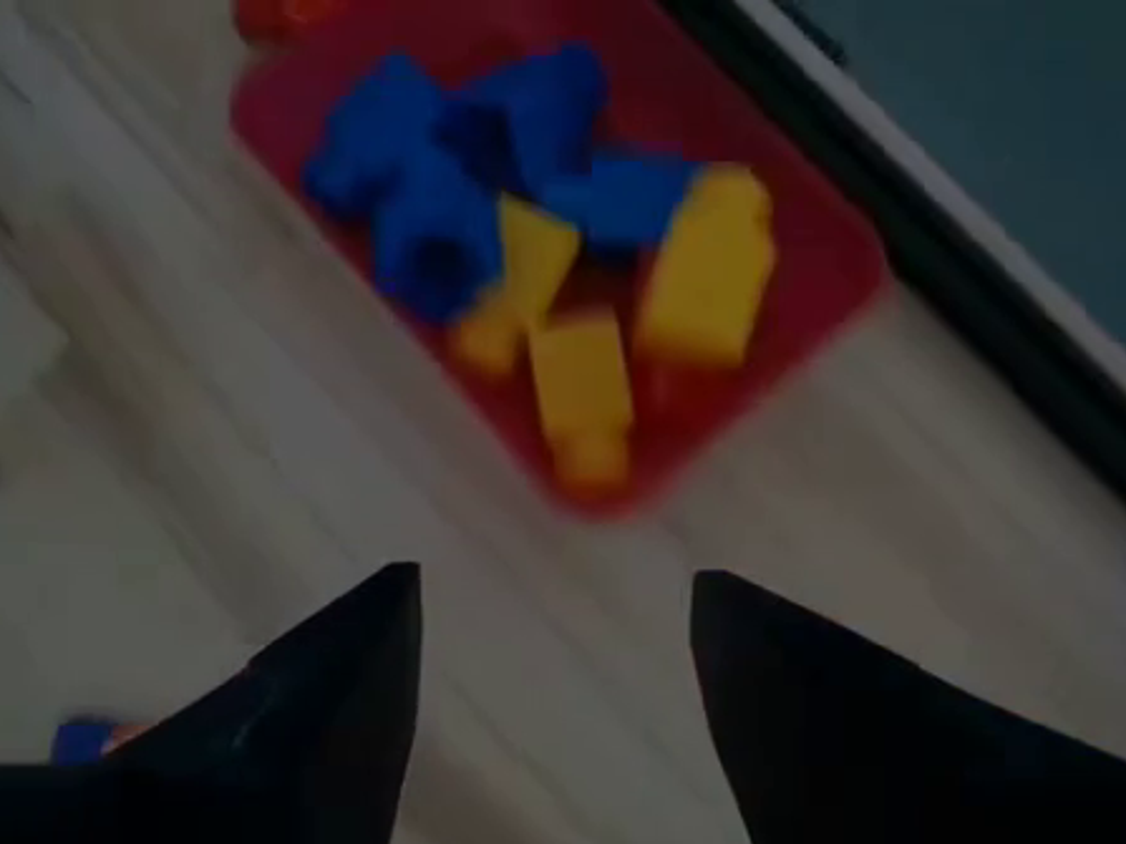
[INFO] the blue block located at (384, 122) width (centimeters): 2.9
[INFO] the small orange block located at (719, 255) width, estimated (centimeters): 3.2
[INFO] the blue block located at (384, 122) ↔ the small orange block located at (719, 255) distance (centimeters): 12.9
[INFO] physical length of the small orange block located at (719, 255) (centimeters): 6.3
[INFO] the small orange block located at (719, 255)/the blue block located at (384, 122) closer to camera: small orange block
